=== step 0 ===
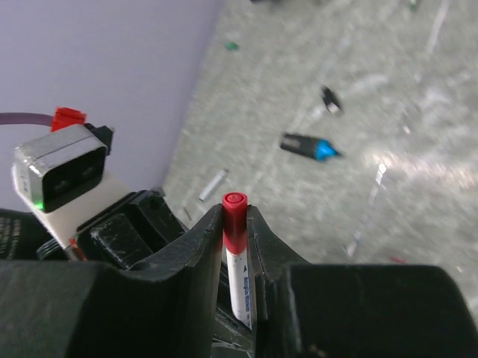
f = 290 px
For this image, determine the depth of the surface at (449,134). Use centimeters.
26.5
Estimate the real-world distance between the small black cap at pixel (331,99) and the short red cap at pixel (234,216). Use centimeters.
27.6
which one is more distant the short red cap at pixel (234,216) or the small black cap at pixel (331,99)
small black cap
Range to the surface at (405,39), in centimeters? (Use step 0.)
31.6
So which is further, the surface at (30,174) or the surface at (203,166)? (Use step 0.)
surface at (203,166)
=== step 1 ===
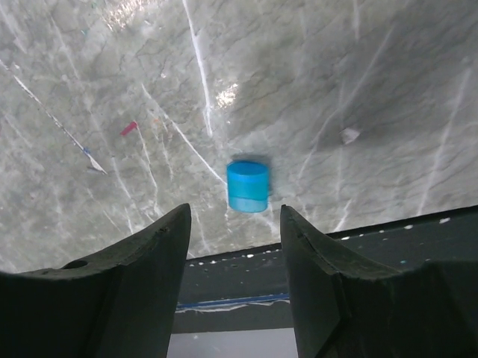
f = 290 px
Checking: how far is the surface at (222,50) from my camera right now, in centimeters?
14.7
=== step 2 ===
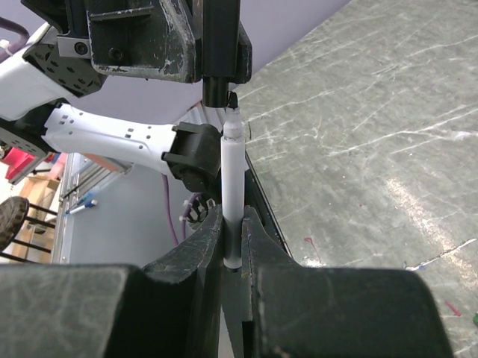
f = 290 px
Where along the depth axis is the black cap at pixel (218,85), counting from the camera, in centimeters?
9.5
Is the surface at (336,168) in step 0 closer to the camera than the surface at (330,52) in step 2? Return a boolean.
true
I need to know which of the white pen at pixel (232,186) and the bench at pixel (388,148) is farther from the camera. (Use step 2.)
bench
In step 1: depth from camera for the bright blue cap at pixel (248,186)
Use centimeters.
18.2
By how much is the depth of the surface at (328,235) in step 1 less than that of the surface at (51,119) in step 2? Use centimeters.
20.8
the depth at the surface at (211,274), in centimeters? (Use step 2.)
6.9
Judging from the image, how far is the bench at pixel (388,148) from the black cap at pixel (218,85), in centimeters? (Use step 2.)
37.3
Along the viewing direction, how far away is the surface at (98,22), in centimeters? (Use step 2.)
12.8
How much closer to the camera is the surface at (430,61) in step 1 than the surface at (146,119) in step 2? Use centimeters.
57.8
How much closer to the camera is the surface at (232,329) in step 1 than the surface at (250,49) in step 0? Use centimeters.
20.7
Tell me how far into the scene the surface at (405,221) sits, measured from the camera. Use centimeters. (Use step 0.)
28.0
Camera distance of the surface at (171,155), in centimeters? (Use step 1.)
19.8
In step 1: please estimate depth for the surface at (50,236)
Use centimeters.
30.0
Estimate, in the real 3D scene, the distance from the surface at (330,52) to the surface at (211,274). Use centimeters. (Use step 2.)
58.4
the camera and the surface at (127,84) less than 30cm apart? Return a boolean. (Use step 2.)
false
